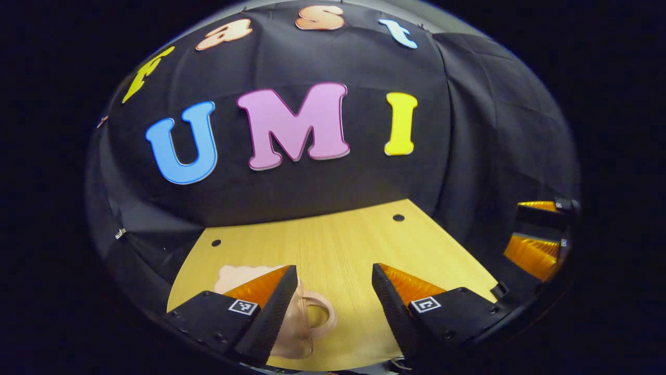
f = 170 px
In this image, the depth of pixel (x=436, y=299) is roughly 6.1 cm.
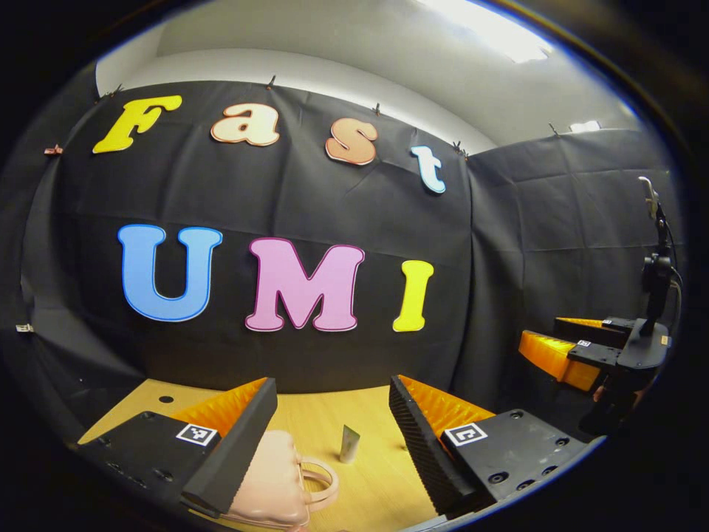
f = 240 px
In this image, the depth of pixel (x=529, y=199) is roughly 82.4 cm.
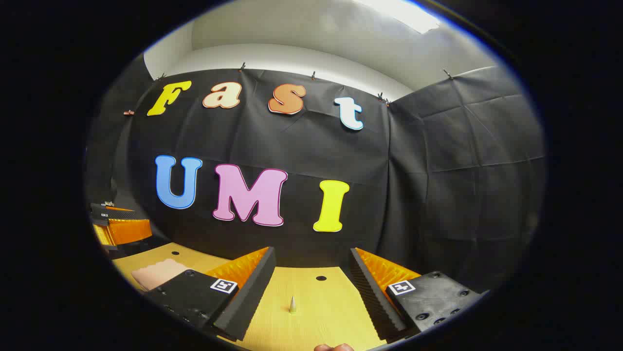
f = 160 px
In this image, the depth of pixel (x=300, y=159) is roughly 76.5 cm.
